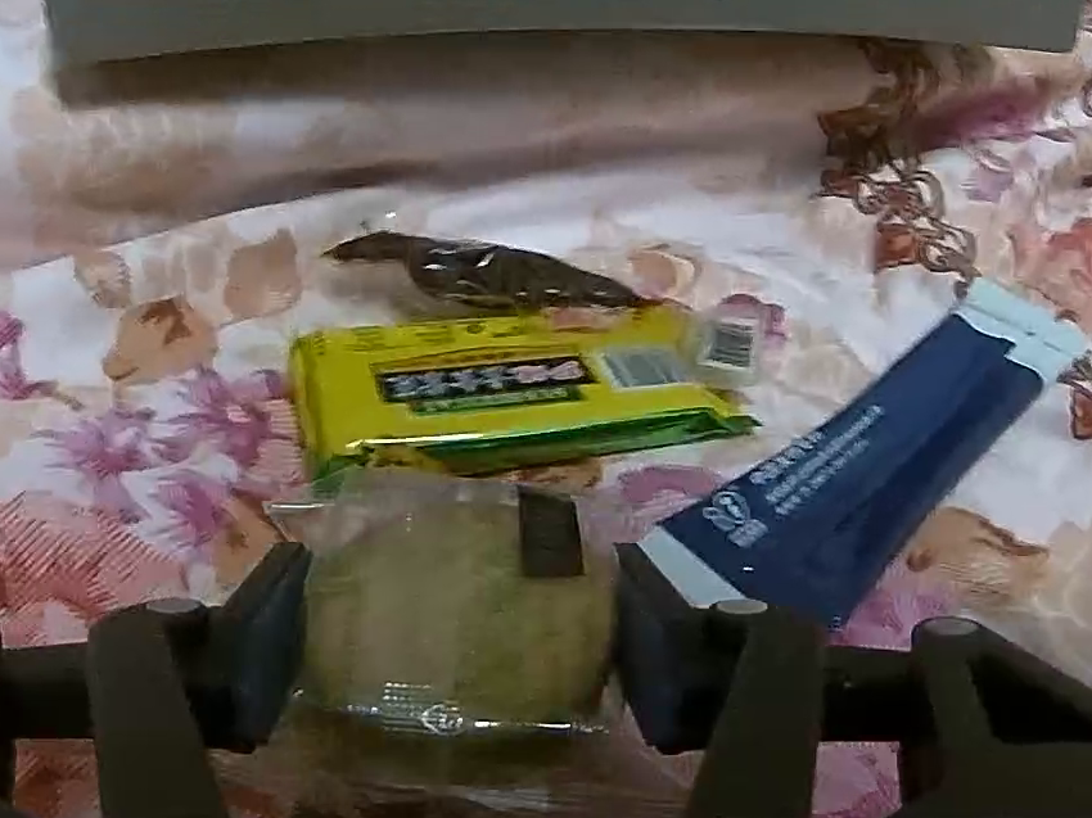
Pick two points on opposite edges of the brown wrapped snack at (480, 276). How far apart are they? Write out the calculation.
Physical size ≈ 9.0 cm
Edge pixels: (331, 259), (644, 296)
Size in pixels = √((644 − 331)² + (296 − 259)²) = 315 px
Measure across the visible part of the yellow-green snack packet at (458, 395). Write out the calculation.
Physical size ≈ 11.1 cm
Edge pixels: (295, 413), (725, 368)
Size in pixels = √((725 − 295)² + (413 − 368)²) = 432 px
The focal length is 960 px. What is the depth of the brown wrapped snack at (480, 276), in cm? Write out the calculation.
Distance = focal length × physical size / size in pixels = 960 × 9.0 / 315 = 27.4 cm
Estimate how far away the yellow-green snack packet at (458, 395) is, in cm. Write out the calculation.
Distance = focal length × physical size / size in pixels = 960 × 11.1 / 432 = 24.7 cm
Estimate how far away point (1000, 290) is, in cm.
28.4
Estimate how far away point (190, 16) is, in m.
0.23
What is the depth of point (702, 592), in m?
0.19
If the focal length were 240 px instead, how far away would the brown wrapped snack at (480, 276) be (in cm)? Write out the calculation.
Distance = focal length × physical size / size in pixels = 240 × 9.0 / 315 = 6.9 cm
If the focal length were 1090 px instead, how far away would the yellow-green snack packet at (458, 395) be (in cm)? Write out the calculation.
Distance = focal length × physical size / size in pixels = 1090 × 11.1 / 432 = 28.0 cm
